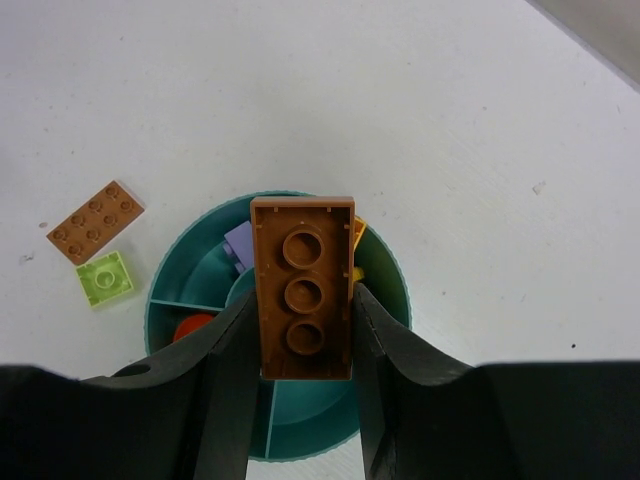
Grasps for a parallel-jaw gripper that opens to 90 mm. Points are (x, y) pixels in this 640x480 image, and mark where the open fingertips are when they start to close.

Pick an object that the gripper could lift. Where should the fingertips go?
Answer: [[76, 297], [147, 266]]

